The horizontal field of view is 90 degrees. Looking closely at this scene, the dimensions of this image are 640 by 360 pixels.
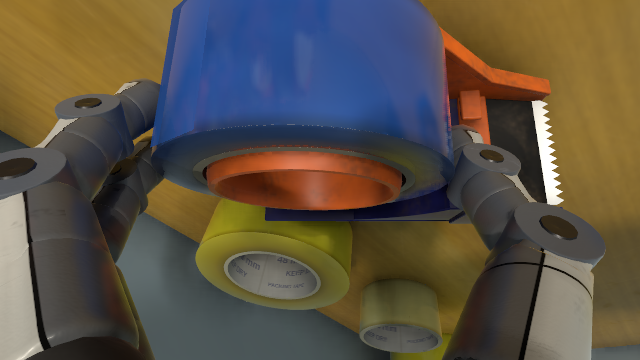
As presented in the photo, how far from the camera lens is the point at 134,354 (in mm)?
43

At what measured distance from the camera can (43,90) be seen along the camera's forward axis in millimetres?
219

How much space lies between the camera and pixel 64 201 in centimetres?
6.0

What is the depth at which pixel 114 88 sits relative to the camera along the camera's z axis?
0.690ft

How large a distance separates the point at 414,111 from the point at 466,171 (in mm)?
35

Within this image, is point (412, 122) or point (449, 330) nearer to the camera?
point (412, 122)

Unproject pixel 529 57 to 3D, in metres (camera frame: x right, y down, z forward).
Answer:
(0.107, -0.063, 0.165)

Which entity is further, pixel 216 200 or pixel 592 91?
pixel 216 200

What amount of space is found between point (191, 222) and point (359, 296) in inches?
8.29

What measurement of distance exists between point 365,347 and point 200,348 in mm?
268

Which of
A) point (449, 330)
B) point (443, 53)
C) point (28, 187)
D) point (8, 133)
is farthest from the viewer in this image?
point (449, 330)

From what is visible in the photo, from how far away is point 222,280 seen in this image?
0.288m

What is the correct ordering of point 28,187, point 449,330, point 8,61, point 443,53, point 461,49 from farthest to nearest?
point 449,330, point 8,61, point 461,49, point 443,53, point 28,187

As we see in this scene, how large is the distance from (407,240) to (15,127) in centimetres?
33.0

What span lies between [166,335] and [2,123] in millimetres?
213

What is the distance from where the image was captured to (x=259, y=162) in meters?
0.092

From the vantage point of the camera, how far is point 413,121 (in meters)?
0.084

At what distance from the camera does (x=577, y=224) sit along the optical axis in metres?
0.081

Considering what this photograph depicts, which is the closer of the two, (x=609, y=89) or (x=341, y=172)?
(x=341, y=172)

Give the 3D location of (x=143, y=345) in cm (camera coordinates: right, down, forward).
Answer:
(-3.6, 3.4, 6.6)

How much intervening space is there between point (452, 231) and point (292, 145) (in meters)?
0.231

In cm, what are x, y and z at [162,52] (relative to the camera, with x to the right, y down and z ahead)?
(-9.2, -7.4, 18.8)

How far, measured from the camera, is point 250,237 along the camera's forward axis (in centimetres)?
23.1
